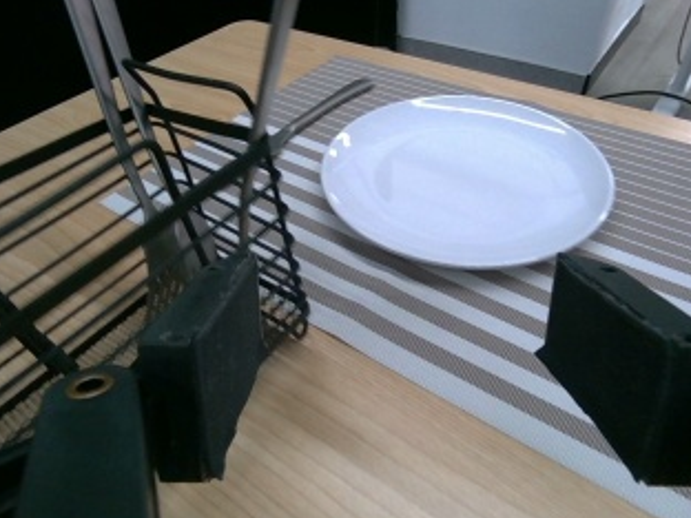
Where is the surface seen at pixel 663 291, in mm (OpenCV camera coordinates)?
(183, 19, 270)

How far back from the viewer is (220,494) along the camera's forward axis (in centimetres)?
21.3

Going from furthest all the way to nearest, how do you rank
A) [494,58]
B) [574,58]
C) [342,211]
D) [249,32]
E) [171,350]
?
1. [494,58]
2. [574,58]
3. [249,32]
4. [342,211]
5. [171,350]

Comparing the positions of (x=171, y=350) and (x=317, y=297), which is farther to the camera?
(x=317, y=297)

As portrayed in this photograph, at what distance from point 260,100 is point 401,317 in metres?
0.15

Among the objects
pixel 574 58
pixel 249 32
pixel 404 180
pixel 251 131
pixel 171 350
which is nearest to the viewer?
pixel 171 350

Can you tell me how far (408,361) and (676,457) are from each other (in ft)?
0.60

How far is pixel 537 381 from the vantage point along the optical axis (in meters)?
0.24

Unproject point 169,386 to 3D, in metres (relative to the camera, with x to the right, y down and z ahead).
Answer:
(-0.024, 0.018, 0.067)

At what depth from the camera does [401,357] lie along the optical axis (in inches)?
9.98

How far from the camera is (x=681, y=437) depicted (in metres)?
0.07

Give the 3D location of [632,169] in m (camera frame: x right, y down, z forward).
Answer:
(0.215, -0.067, 0.351)

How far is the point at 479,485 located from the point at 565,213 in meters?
0.19

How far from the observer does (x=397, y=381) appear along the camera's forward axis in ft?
0.80

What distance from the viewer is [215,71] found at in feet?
1.71

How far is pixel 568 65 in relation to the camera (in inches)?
64.81

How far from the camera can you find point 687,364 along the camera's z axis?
0.07 meters

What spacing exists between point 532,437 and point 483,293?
87 mm

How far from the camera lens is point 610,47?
5.686ft

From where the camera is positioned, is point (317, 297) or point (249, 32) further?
point (249, 32)

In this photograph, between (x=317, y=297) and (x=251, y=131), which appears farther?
(x=317, y=297)

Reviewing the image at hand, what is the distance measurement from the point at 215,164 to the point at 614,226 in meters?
0.30

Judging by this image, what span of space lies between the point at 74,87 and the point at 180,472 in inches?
45.09
